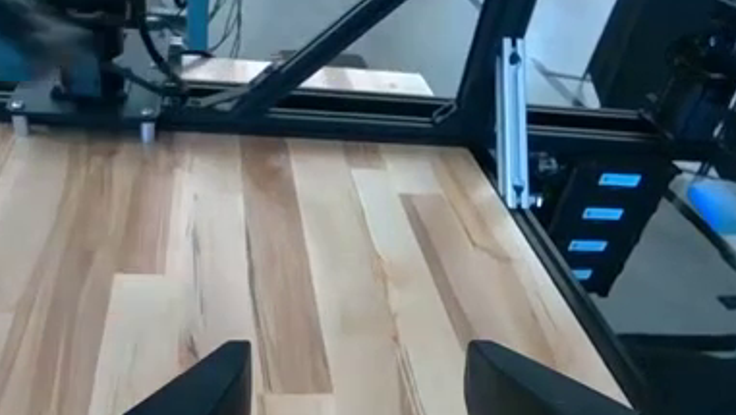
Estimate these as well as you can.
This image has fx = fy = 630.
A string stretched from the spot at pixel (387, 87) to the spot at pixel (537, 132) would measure 17.9 centimeters.
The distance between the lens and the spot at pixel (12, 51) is 28.4 centimeters.
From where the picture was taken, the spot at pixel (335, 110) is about 65.9 centimeters away.
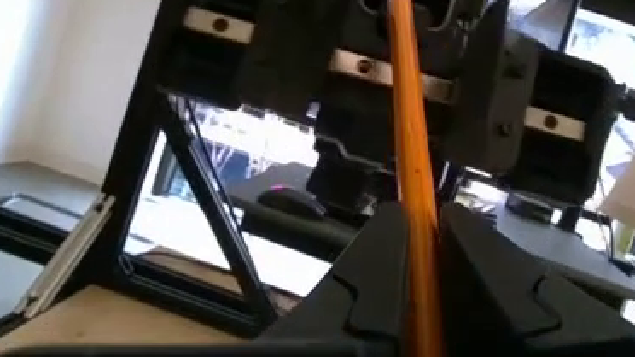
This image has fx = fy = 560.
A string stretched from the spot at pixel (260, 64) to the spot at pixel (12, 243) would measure 61.0 centimeters.
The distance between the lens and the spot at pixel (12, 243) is 69.8 centimeters.
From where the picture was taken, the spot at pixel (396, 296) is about 6.9 centimeters away.
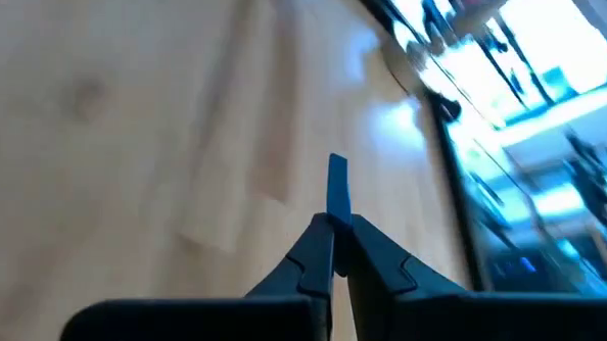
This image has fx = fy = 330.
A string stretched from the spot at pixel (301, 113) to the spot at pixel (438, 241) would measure 24.7 centimeters.
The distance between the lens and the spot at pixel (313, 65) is 37.1 centimeters.
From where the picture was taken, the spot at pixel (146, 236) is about 17.4 centimeters away.
